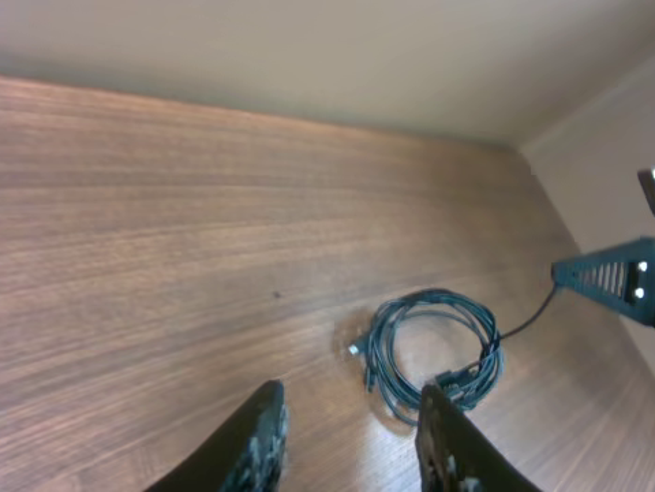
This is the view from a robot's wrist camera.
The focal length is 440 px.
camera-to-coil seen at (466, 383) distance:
42.6 centimeters
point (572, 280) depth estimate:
35.0 centimeters
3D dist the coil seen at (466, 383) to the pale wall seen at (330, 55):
36.8 centimeters
